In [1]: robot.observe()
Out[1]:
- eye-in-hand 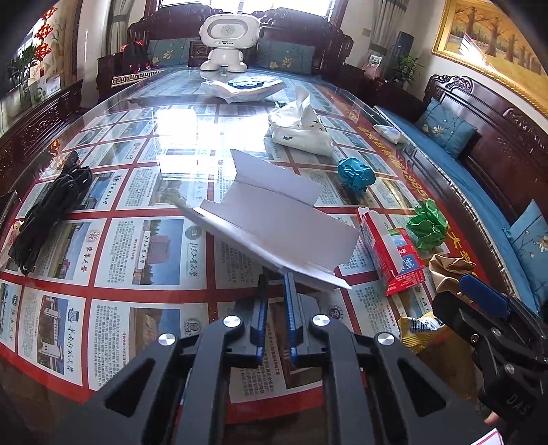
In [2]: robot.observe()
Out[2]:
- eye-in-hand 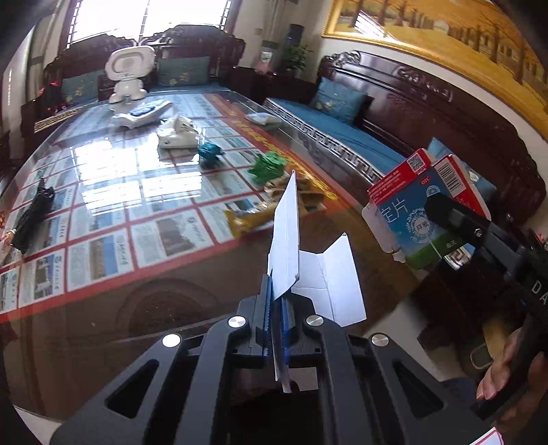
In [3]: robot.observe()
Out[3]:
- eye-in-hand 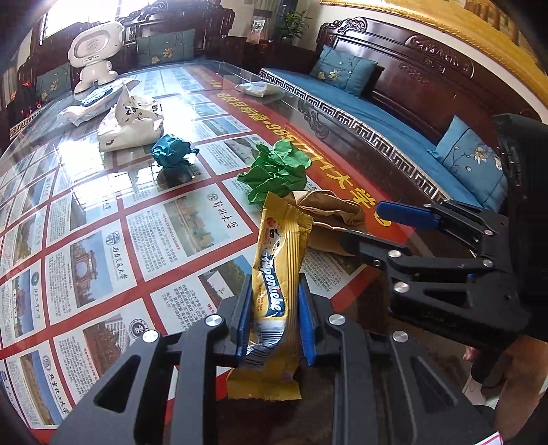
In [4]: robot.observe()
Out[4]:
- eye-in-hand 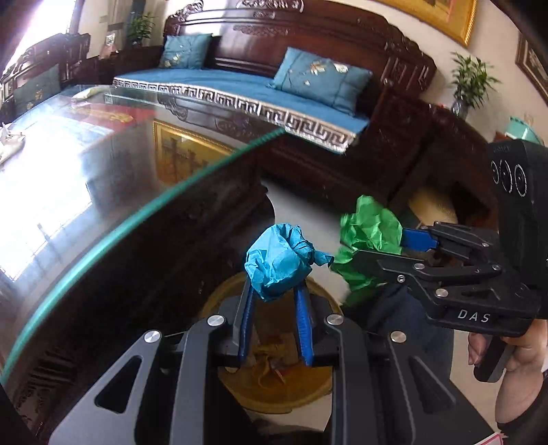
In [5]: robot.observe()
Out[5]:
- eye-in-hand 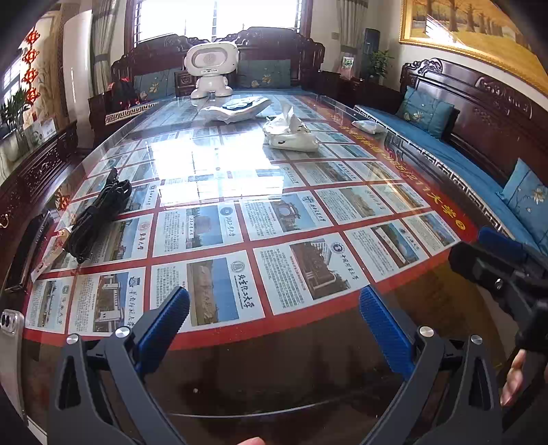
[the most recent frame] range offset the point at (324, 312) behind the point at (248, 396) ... 0.052 m
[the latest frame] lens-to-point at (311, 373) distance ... 0.126 m
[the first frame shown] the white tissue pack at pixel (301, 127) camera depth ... 0.271 m
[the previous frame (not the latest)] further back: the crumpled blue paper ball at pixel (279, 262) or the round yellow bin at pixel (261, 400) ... the round yellow bin
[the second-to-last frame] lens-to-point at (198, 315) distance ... 0.332 m
